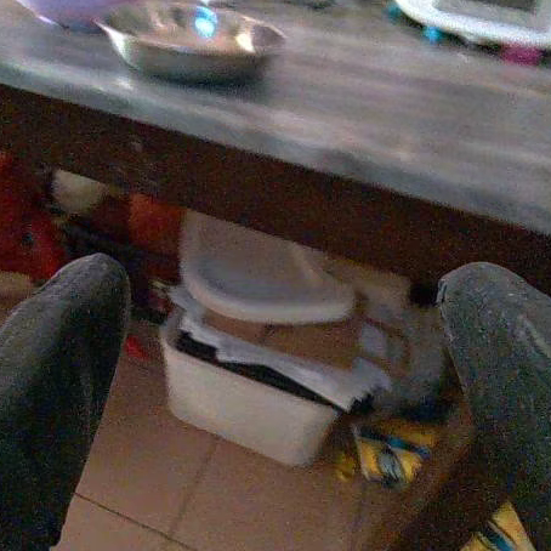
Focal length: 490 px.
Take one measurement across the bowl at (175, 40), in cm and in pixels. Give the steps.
Physical size ≈ 12.1 cm
Opposite edges: (102, 28), (272, 56)
Apparent size = √((272 − 102)² + (56 − 28)²) = 172 px
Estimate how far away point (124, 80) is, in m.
0.335
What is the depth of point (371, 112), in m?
0.347
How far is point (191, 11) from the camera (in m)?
0.401
